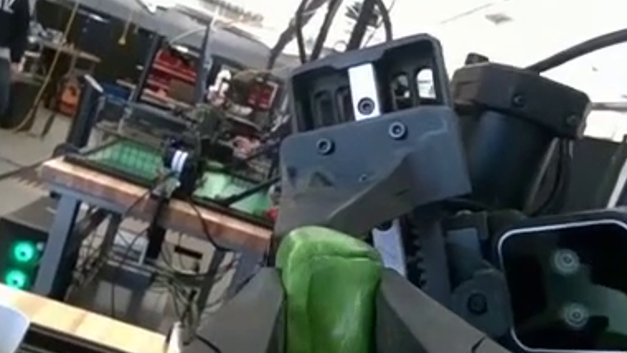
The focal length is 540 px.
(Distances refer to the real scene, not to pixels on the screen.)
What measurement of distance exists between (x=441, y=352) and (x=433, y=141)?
103 millimetres

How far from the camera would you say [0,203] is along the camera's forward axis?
131.03 inches

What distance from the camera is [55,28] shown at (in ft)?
14.445

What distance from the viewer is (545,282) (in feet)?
0.601

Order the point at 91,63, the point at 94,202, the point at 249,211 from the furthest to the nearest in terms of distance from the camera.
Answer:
1. the point at 91,63
2. the point at 249,211
3. the point at 94,202

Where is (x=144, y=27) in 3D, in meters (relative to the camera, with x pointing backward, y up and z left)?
(-4.411, 1.235, 1.409)

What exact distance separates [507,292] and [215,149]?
1602mm

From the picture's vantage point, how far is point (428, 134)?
169mm

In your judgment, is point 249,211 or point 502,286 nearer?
point 502,286

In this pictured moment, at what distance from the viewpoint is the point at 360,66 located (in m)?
0.190

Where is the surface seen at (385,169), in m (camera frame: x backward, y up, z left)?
(-0.169, 0.002, -0.022)

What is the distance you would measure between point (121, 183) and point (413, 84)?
59.32 inches

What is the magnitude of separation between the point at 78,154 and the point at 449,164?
1728 mm

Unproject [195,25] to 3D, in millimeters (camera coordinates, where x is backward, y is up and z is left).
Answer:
(-4354, 1223, 966)

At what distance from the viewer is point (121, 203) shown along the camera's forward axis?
1.517 m

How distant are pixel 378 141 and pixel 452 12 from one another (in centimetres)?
423.4

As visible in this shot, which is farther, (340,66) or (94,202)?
(94,202)

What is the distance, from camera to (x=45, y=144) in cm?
477.1

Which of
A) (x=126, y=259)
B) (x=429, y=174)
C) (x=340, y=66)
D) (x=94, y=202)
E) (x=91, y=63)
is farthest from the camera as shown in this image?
(x=91, y=63)

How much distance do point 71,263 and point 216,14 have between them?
9.946 feet

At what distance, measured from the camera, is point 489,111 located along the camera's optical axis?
0.790 ft

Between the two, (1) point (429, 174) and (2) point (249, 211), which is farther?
(2) point (249, 211)

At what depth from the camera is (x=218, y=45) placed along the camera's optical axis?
4.378 metres
